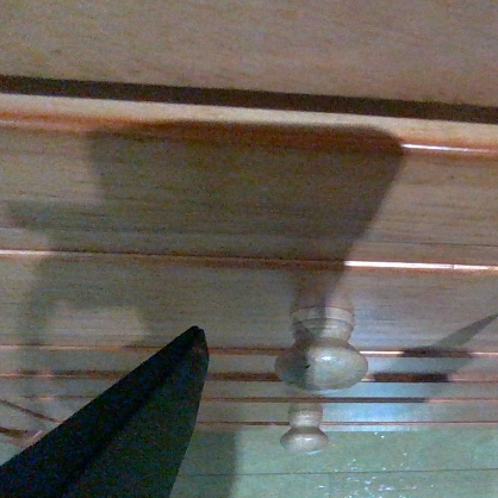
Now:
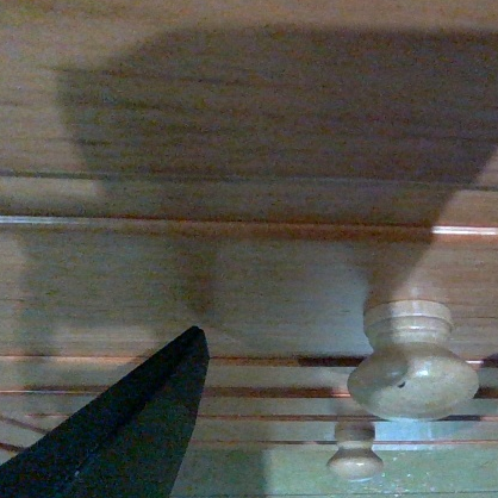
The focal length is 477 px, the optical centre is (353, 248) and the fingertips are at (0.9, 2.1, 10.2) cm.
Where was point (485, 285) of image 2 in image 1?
[371, 297]
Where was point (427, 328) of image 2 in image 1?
[330, 326]
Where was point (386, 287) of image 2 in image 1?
[299, 298]
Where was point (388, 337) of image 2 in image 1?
[304, 333]
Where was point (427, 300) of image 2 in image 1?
[332, 307]
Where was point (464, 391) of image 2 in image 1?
[353, 371]
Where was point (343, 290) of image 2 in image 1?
[274, 300]
